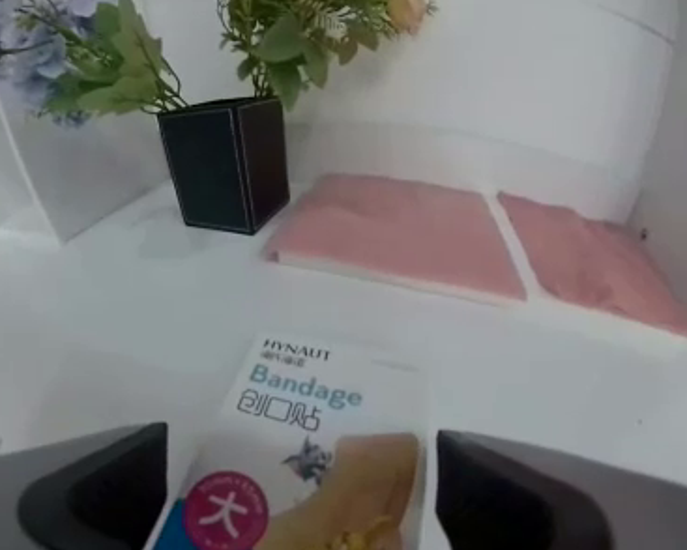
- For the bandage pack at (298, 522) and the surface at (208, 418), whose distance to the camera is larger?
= surface at (208, 418)
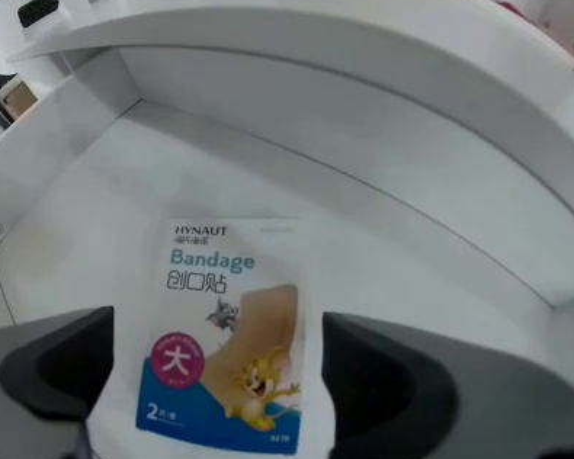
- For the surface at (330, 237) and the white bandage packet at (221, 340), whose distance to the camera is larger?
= surface at (330, 237)
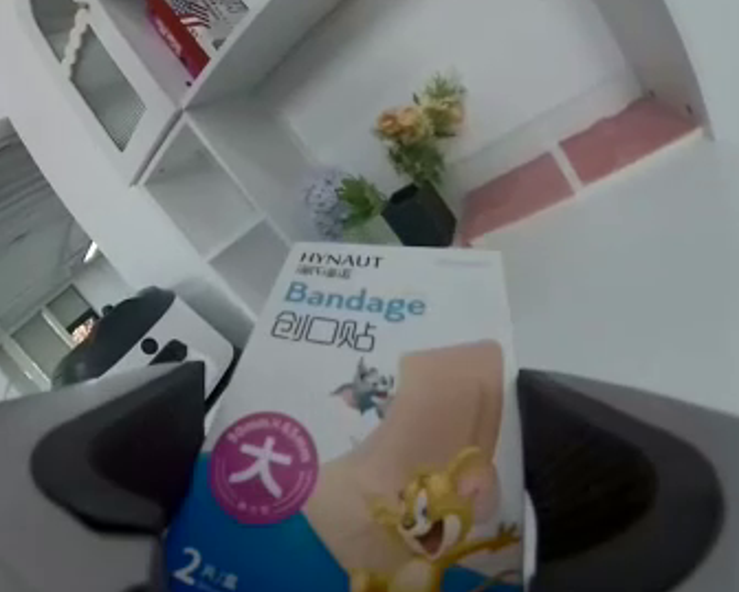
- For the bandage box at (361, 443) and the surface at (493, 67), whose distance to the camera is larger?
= surface at (493, 67)
